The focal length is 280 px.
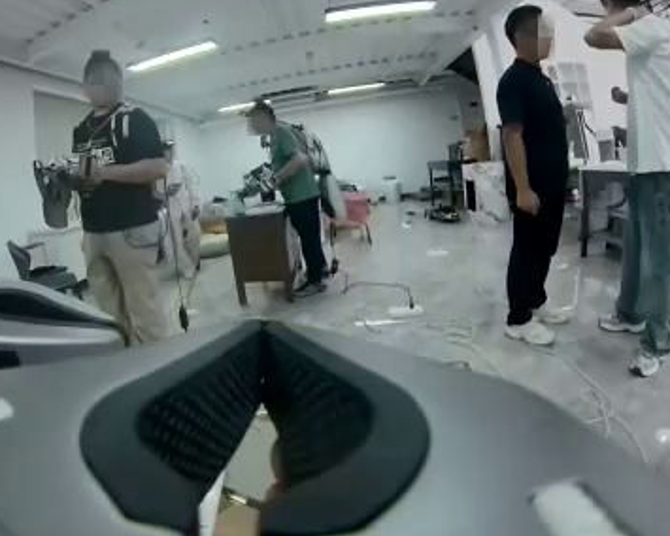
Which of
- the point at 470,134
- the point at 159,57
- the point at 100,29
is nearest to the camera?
the point at 100,29

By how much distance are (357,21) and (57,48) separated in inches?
139.03

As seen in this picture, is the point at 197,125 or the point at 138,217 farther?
the point at 197,125

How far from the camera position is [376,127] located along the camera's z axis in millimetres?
4943

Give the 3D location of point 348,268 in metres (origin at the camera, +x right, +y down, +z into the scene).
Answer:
(0.131, 0.012, 2.892)

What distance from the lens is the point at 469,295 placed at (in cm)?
212.1

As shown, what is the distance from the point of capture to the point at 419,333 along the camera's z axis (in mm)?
1791

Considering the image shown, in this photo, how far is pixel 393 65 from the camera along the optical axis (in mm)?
4285

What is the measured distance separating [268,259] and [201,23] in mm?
2602

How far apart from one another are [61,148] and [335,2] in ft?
12.119

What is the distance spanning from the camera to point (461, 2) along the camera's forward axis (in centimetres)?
251.0

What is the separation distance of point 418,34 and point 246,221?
12.398 ft

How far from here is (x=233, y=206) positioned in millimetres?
2175

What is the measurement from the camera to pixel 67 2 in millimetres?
1010

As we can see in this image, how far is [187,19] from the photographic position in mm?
1896

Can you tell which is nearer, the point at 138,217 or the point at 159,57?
the point at 138,217

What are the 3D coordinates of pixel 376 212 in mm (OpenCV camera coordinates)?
(793, -1009, 5374)

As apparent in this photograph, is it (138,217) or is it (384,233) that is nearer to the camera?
(138,217)

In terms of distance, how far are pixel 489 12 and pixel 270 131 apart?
3.218m

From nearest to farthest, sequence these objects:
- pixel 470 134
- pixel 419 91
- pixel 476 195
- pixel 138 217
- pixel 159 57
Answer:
pixel 138 217 → pixel 159 57 → pixel 476 195 → pixel 470 134 → pixel 419 91

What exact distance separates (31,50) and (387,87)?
5.455 meters

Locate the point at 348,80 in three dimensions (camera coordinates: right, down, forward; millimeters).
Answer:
(359, -3146, 4252)

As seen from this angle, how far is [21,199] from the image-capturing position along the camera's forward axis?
1840 millimetres
